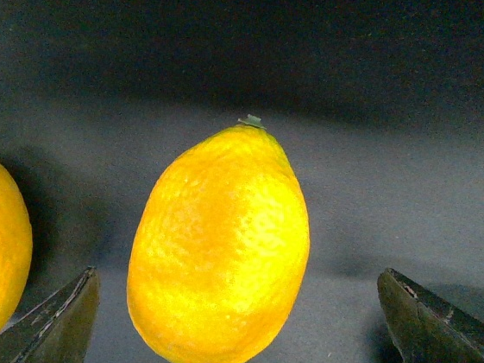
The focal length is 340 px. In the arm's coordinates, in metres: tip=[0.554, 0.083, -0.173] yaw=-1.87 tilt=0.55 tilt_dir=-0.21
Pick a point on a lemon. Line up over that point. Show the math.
Lemon: pixel (218, 252)
Where the gripper would land: (235, 280)
Gap right in the picture ≈ -0.005 m
Gap up in the picture ≈ 0.009 m
Picture right, in the arm's axes = (cos(yaw), sin(yaw)) = (cos(-1.87), sin(-1.87)) = (-0.295, -0.956)
Picture up, in the arm's axes = (-sin(yaw), cos(yaw)) = (0.956, -0.295)
Move = gap right × picture right + gap up × picture up = -0.005 × (-0.295, -0.956) + 0.009 × (0.956, -0.295) = (0.010, 0.002) m
New position = tip + move = (0.554, 0.083) + (0.010, 0.002) = (0.564, 0.085) m
Distance to move = √(0.010² + 0.002²) = 0.010 m
Lined up before moving (within 0.02 m)? 0.010 < 0.02, so yes
